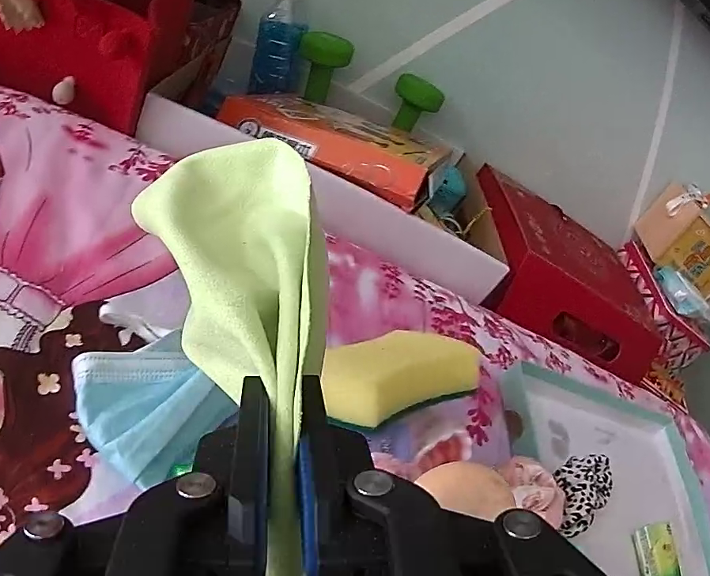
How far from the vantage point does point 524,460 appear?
1.022 feet

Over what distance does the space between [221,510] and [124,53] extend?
0.393m

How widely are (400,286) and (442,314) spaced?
0.154ft

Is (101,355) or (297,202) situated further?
(101,355)

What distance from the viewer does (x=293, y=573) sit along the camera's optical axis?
0.330ft

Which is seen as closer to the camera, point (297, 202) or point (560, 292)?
point (297, 202)

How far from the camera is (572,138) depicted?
0.735 m

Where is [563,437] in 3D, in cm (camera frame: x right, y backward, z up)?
(19.8, -41.0, -13.8)

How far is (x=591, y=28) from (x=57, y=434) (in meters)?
0.822

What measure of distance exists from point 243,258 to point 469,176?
0.624 metres

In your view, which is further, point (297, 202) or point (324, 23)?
point (324, 23)

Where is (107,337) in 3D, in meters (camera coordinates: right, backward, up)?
(-0.139, -0.250, -0.030)

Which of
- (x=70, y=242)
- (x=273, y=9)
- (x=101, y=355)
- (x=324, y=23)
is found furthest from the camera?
(x=324, y=23)

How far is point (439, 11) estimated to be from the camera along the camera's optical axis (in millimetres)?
622

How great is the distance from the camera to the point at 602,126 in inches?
28.22

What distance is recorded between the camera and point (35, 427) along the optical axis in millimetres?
191

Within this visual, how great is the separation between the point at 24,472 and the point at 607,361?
711 mm

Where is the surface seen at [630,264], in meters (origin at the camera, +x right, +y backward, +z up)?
(0.518, -0.803, 0.037)

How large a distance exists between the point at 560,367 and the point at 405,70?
1.553ft

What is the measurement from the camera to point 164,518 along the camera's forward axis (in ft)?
0.217

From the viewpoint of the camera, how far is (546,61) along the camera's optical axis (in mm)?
659

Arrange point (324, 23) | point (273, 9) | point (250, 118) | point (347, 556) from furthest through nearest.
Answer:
point (324, 23), point (273, 9), point (250, 118), point (347, 556)

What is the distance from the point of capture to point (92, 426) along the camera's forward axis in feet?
0.631
